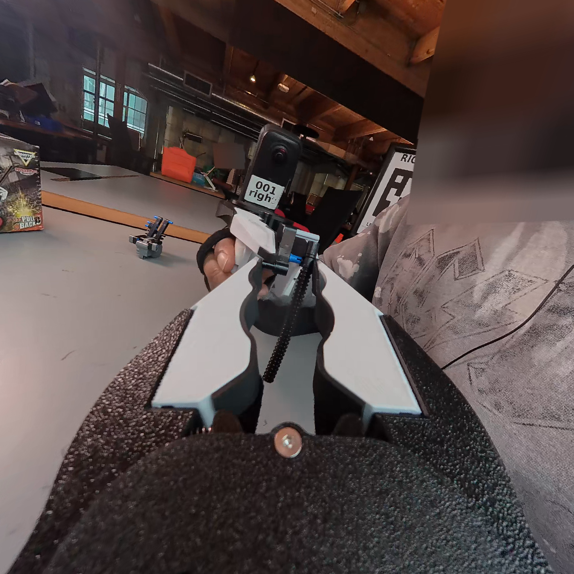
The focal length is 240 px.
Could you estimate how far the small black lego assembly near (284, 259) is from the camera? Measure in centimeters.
14.5 cm
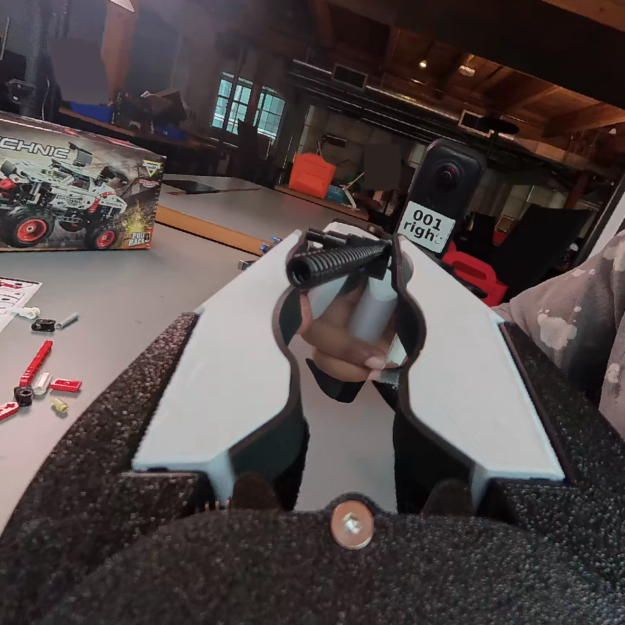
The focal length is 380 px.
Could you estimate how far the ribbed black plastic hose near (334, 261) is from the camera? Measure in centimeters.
11.3 cm
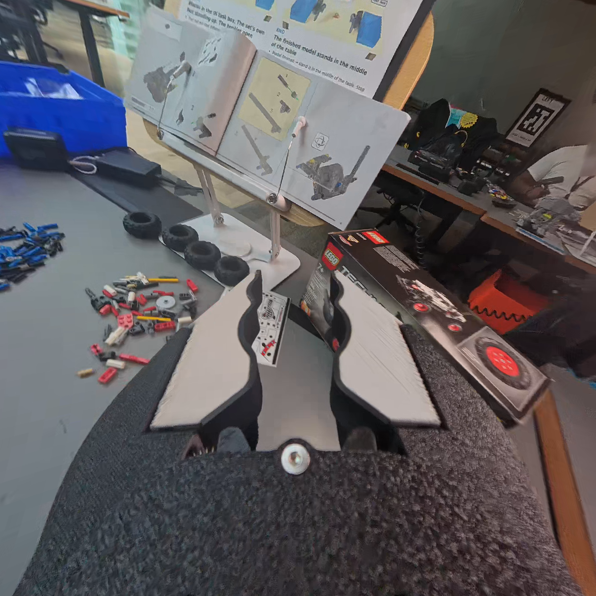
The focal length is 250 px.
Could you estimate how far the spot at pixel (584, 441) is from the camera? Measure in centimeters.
33.8 cm
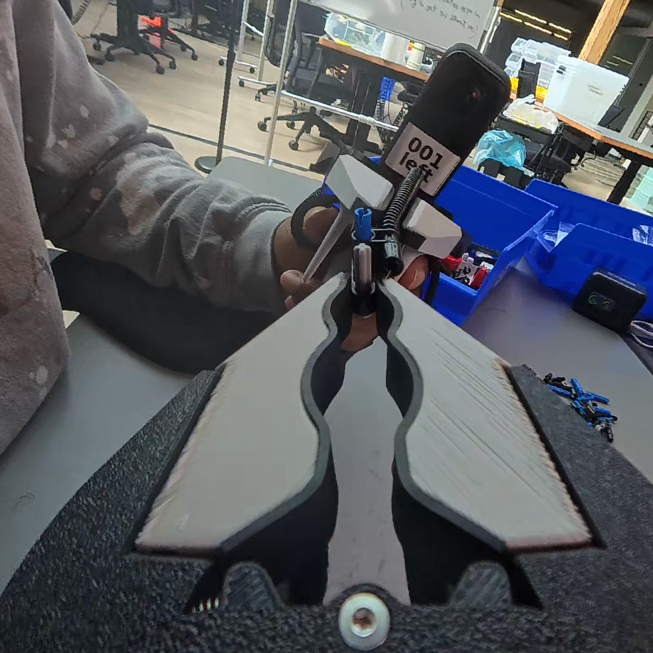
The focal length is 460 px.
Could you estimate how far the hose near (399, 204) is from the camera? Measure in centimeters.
15.8 cm
